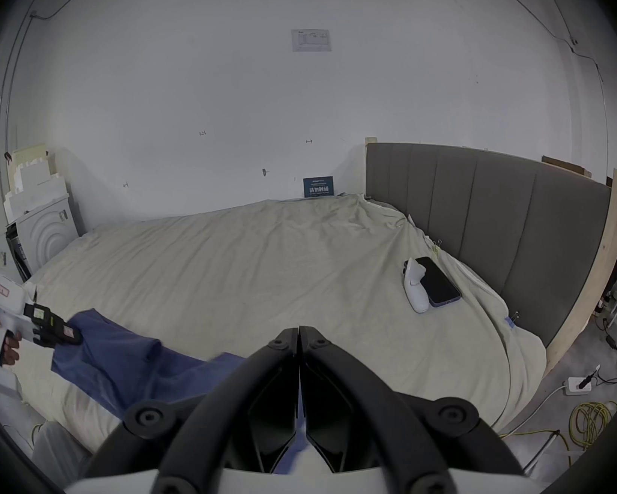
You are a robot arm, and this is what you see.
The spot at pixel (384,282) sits 469 mm from the camera.
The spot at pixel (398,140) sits 1151 mm from the camera.
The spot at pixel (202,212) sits 1213 mm from the camera.
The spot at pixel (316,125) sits 1073 mm from the camera.
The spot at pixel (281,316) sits 412 mm from the camera.
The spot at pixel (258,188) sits 1195 mm from the camera.
